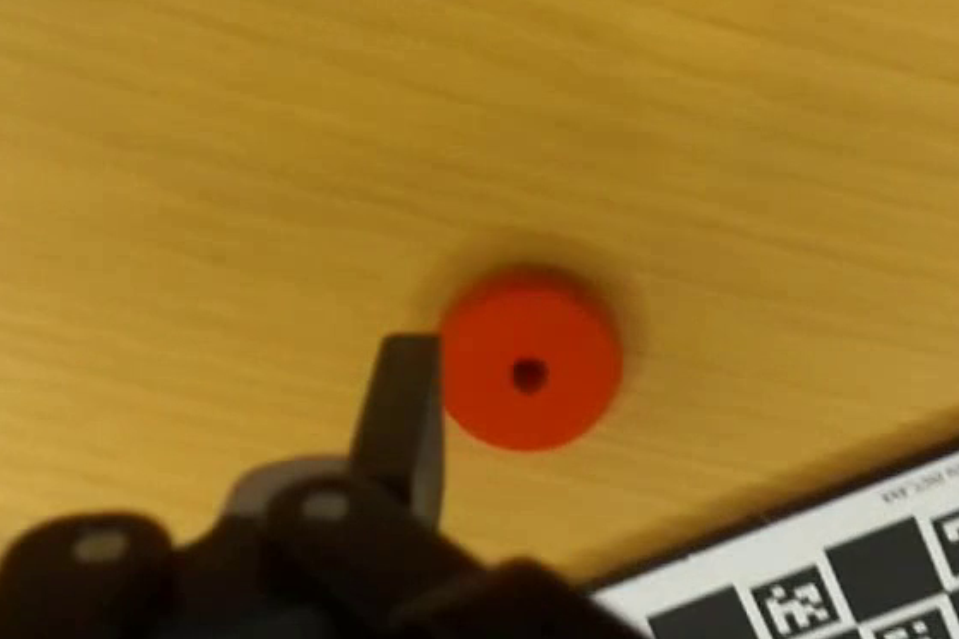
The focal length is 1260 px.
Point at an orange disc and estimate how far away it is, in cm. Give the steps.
Location: (530, 334)
Endpoints: (530, 271), (530, 449)
Span in pixels = 449 - 271 = 178 px
Real span: about 3.6 cm
Depth = focal length * real span / span in pixels = 1260 * 3.6 / 178 = 25.5 cm
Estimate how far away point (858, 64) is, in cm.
23.3
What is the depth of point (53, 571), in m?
0.103
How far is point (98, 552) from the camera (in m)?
0.105
